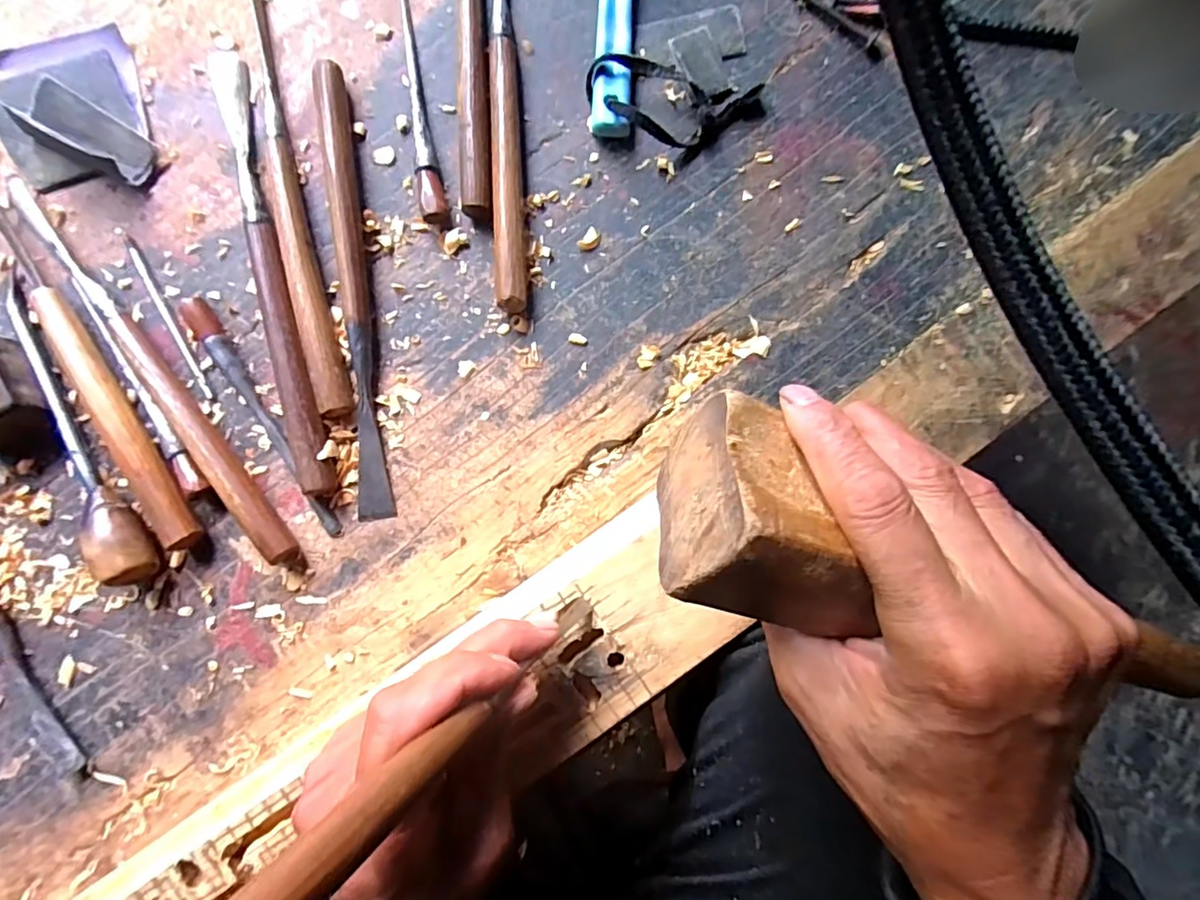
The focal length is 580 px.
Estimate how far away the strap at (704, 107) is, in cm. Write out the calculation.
Edges: (586, 75), (762, 115)
Physical size across the view: about 10.5 cm
Apparent size = sqrt((762 - 586)^2 + (115 - 75)^2) = 180 px
Depth = focal length * physical size / apparent size = 580 * 10.5 / 180 = 33.8 cm
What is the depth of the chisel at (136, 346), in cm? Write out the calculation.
Edges: (12, 176), (290, 564)
Physical size across the view: about 25.9 cm
Apparent size = sqrt((290 - 12)^2 + (564 - 176)^2) = 477 px
Depth = focal length * physical size / apparent size = 580 * 25.9 / 477 = 31.5 cm
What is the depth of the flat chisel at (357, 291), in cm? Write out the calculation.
Edges: (331, 60), (378, 519)
Physical size across the view: about 25.7 cm
Apparent size = sqrt((378 - 331)^2 + (519 - 60)^2) = 461 px
Depth = focal length * physical size / apparent size = 580 * 25.7 / 461 = 32.3 cm
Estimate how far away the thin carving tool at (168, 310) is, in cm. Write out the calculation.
Edges: (122, 231), (214, 402)
Physical size across the view: about 11.0 cm
Apparent size = sqrt((214 - 122)^2 + (402 - 231)^2) = 194 px
Depth = focal length * physical size / apparent size = 580 * 11.0 / 194 = 32.9 cm
